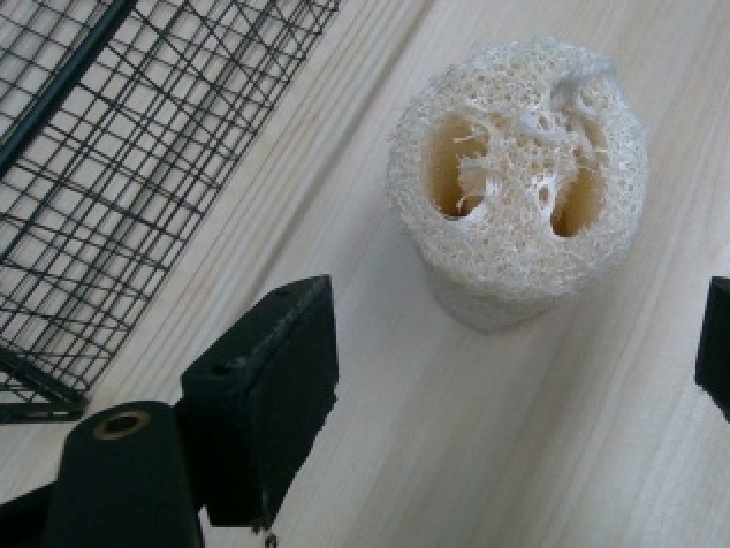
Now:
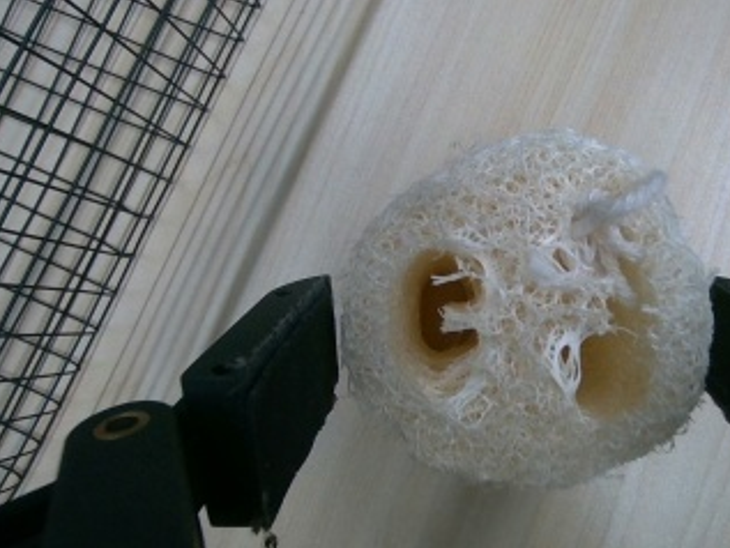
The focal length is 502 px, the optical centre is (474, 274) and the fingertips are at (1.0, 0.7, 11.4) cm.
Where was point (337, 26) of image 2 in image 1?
[394, 26]
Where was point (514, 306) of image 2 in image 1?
[508, 152]
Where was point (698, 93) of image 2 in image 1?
[679, 83]
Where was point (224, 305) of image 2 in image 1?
[284, 232]
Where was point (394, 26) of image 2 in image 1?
[438, 27]
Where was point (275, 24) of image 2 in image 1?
[347, 24]
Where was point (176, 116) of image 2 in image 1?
[264, 87]
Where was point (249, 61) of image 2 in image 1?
[324, 50]
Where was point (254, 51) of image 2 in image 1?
[329, 44]
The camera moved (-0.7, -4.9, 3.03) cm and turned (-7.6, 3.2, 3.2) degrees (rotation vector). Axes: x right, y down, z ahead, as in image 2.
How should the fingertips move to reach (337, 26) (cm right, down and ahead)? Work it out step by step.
In image 1: (394, 26)
Lens distortion: small
With the camera's turn undone = (394, 26) rotated by (7.6, -3.2, -3.2) degrees = (340, -61)
Parallax in y = -61 - 26 = -87 px
Pixels from centre = -61 - 274 = -335 px
Depth = (focal length × move down - pixels from centre × move ahead) / parallax = (502 × (-4.9) - (-335) × 3.03) / (-87) = (-2459.8 - (-1015.05)) / (-87) = -1444.75 / (-87) = 16.6 cm
Right of the camera = (x - centre x) × depth / focal length = (337 - 474) × 16.6 / 502 = -4.5 cm
Down from the camera = (y - centre y) × depth / focal length = (26 - 274) × 16.6 / 502 = -8.2 cm
Offset = (right, down, depth) - fingertips = (-4.5, -8.2, 16.6) - (1.0, 0.7, 11.4) = (-5.5, -8.9, 5.2) cm
Is that point where the fingertips would close? no
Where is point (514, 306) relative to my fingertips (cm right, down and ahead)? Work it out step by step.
In image 1: (508, 152)
Lens distortion: small
With the camera's turn undone = (508, 152) rotated by (7.6, -3.2, -3.2) degrees = (472, 78)
Parallax in y = 78 - 306 = -228 px
Pixels from centre = 78 - 274 = -196 px
Depth = (focal length × move down - pixels from centre × move ahead) / parallax = (502 × (-4.9) - (-196) × 3.03) / (-228) = (-2459.8 - (-593.88)) / (-228) = -1865.92 / (-228) = 8.2 cm
Right of the camera = (x - centre x) × depth / focal length = (514 - 474) × 8.2 / 502 = 0.7 cm
Down from the camera = (y - centre y) × depth / focal length = (306 - 274) × 8.2 / 502 = 0.5 cm
Offset = (right, down, depth) - fingertips = (0.7, 0.5, 8.2) - (1.0, 0.7, 11.4) = (-0.3, -0.2, -3.2) cm
Is that point where the fingertips would close? maybe
